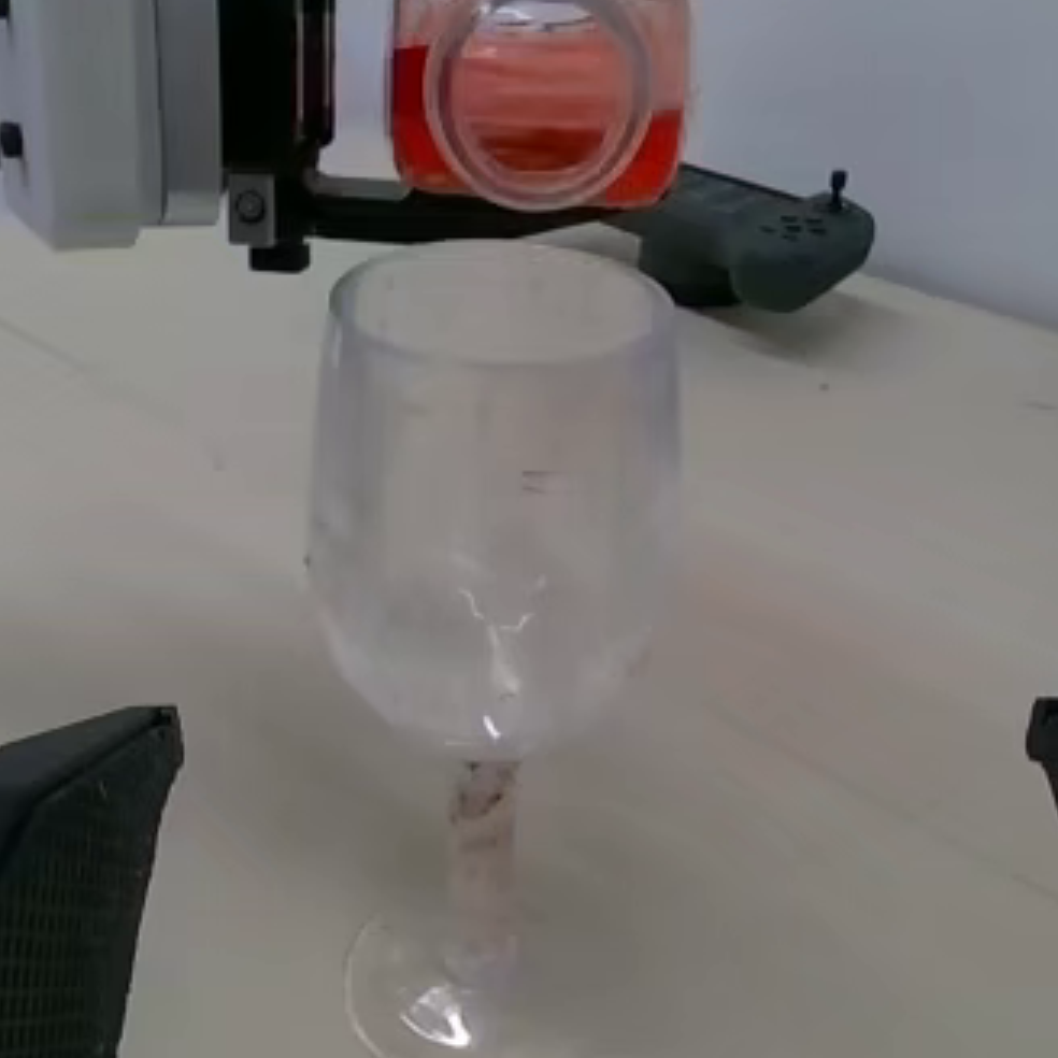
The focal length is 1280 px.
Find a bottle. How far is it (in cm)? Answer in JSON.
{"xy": [537, 69], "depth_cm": 22.4}
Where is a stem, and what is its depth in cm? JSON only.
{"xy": [485, 785], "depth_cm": 27.3}
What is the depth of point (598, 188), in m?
0.235
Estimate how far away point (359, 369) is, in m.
0.208
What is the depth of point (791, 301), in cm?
59.5
